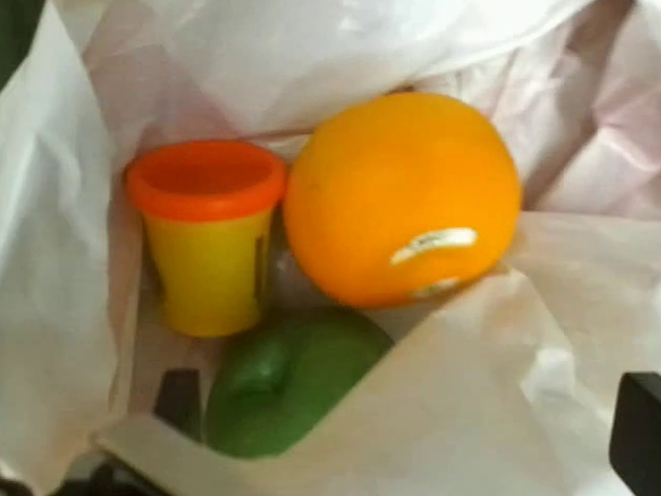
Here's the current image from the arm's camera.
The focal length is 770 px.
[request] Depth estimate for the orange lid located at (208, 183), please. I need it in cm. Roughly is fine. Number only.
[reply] 25
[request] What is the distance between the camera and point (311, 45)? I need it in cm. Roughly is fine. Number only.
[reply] 25
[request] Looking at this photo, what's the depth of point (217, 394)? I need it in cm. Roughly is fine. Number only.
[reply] 26
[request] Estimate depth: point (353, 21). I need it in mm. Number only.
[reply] 251
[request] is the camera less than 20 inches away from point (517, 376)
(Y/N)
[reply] Y
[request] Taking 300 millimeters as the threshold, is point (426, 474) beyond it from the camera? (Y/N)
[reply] N
